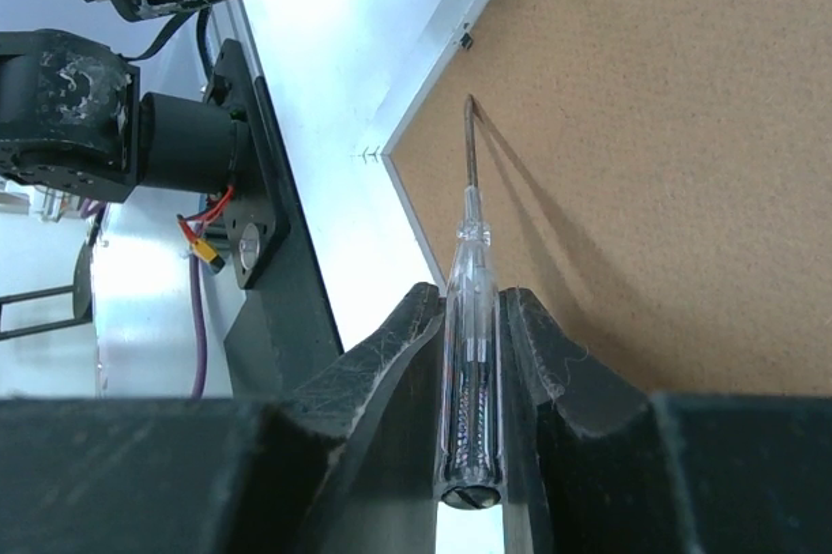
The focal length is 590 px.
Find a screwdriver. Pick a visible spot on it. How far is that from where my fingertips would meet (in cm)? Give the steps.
Where the fingertips would meet: at (472, 299), depth ≈ 14.9 cm
Screwdriver: at (470, 376), depth ≈ 11.8 cm
Ahead = object depth − fingertip depth = 11.8 − 14.9 = -3.1 cm
Right of the fingertips ≈ 0.0 cm
Down from the fingertips ≈ 1.2 cm
Distance = √(ahead² + right² + down²) = √((-3.1)² + 0.0² + 1.2²) = 3.3 cm
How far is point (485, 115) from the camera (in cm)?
19.9
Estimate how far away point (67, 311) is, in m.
2.256
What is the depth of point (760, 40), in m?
0.131
